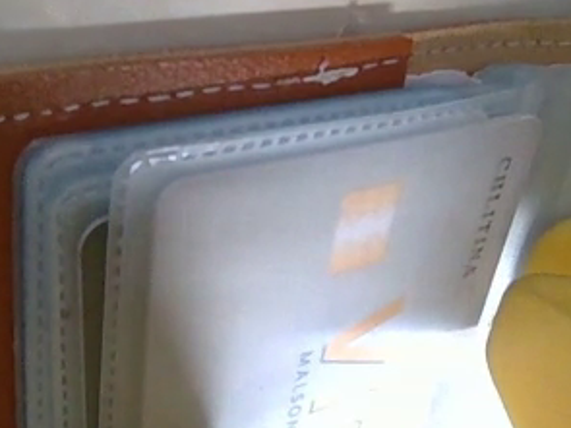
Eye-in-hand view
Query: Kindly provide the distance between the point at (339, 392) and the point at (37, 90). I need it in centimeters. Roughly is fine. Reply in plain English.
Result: Straight-line distance, the point at (339, 392) to the point at (37, 90): 6 cm.
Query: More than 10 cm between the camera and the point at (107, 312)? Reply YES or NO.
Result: NO
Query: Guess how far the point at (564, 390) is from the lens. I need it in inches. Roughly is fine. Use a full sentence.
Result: The estimated depth of the point at (564, 390) from the camera is 4 in.
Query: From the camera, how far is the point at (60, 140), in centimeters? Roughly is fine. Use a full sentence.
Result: The point at (60, 140) has a depth from the camera of 7 cm.
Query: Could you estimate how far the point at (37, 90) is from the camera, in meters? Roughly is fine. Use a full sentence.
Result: Measured from the camera, the point at (37, 90) is 0.06 m away.
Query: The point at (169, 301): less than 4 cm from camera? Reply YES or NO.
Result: NO
